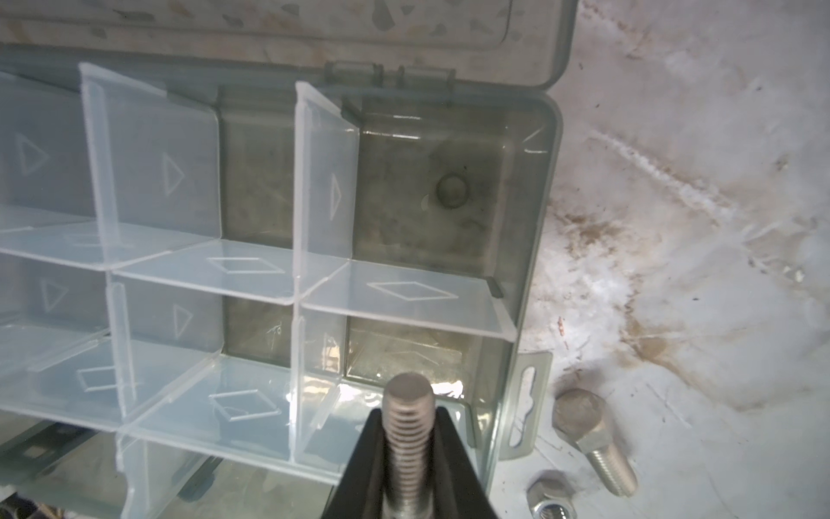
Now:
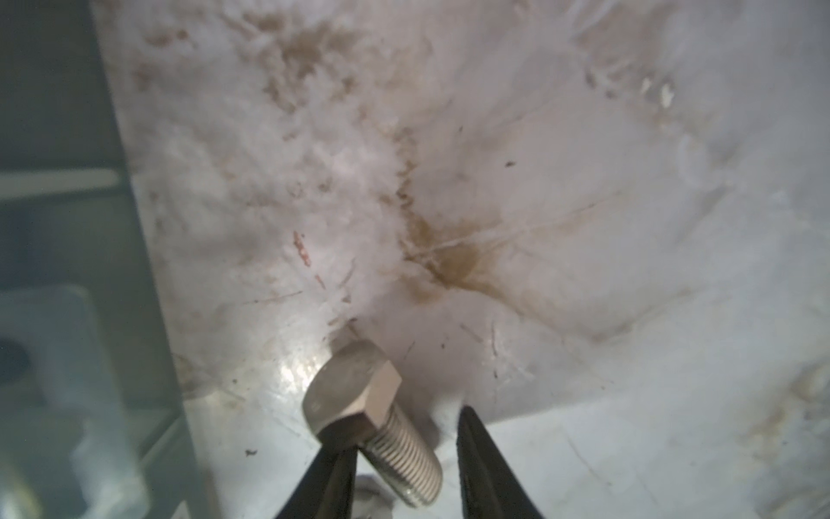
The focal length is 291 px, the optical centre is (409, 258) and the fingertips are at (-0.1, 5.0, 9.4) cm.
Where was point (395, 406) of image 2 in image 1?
[609, 426]
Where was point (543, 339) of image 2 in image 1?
[700, 402]
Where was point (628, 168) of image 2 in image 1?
[770, 311]
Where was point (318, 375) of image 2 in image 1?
[558, 405]
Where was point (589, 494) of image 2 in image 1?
out of view
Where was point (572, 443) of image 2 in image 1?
[711, 478]
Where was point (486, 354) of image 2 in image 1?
[660, 405]
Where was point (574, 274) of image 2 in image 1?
[727, 366]
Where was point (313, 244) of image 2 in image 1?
[568, 324]
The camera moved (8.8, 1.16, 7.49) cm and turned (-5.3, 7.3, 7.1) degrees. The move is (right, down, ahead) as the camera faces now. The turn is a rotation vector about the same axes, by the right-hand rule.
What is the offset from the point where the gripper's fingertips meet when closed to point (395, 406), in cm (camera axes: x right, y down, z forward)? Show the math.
In image 1: (609, 426)
Lens distortion: small
Without the rotation = (609, 426) rotated by (5.3, -7.3, -7.1) degrees = (567, 361)
Disparity in x = 567 - 395 = 172 px
Pixels from centre = 567 - 409 = 158 px
Depth = (focal length * move right - pixels from centre * move ahead) / disparity = (291 * 8.8 - 158 * 7.49) / 172 = (2560.8 - 1183.42) / 172 = 1377.38 / 172 = 8.0 cm
Right of the camera ~ -0.4 cm
Down from the camera ~ 3.8 cm
From the fingertips = (right, down, depth) - fingertips = (-0.4, 3.8, 8.0) - (-0.1, 5.0, 9.4) = (-0.3, -1.2, -1.4) cm
Would closing now pinch that exact spot? maybe
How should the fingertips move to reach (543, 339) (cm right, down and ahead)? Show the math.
In image 1: (700, 402)
Lens distortion: small
Without the rotation = (700, 402) rotated by (5.3, -7.3, -7.1) degrees = (638, 327)
Disparity in x = 638 - 543 = 95 px
Pixels from centre = 638 - 409 = 229 px
Depth = (focal length * move right - pixels from centre * move ahead) / disparity = (291 * 8.8 - 229 * 7.49) / 95 = (2560.8 - 1715.21) / 95 = 845.59 / 95 = 8.9 cm
Right of the camera ~ 4.1 cm
Down from the camera ~ 2.3 cm
From the fingertips = (right, down, depth) - fingertips = (4.1, 2.3, 8.9) - (-0.1, 5.0, 9.4) = (4.2, -2.7, -0.5) cm
Would closing now pinch that exact spot? no
